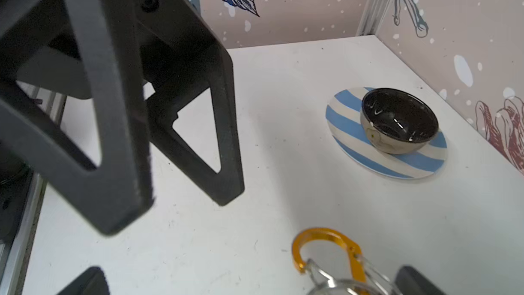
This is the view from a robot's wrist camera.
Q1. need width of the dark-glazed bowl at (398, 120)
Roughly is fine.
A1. 118 mm

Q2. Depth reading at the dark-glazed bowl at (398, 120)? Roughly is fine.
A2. 473 mm

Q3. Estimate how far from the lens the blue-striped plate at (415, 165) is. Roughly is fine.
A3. 450 mm

